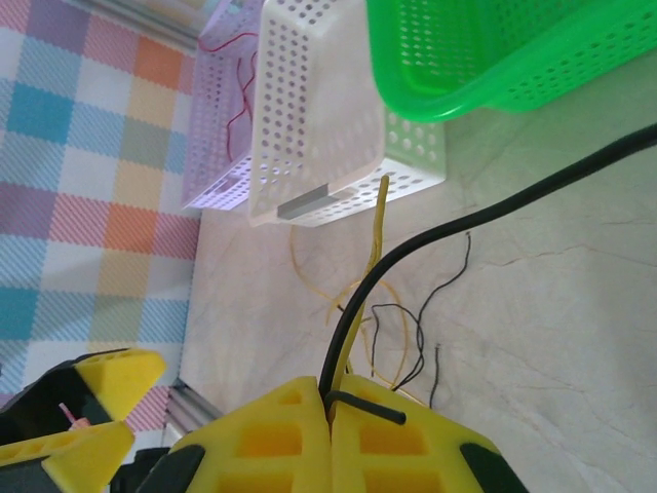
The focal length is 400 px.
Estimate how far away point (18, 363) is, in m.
0.68
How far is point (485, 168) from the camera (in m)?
0.31
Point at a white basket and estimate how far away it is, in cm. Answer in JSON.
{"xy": [318, 128], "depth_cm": 49.7}
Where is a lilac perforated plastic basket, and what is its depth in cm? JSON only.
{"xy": [218, 159], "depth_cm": 70.2}
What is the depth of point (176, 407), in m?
0.77
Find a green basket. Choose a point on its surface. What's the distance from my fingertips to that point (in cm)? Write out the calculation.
Where the fingertips would meet: at (330, 400), depth: about 9.3 cm
Green basket: at (448, 57), depth: about 29.6 cm
Ahead = object depth - fingertip depth = 29.6 - 9.3 = 20.3 cm
Right of the fingertips: about 9.0 cm
Down from the fingertips: about -17.6 cm
Distance = sqrt(ahead^2 + right^2 + down^2) = sqrt(20.3^2 + 9.0^2 + (-17.6)^2) = 28.3 cm
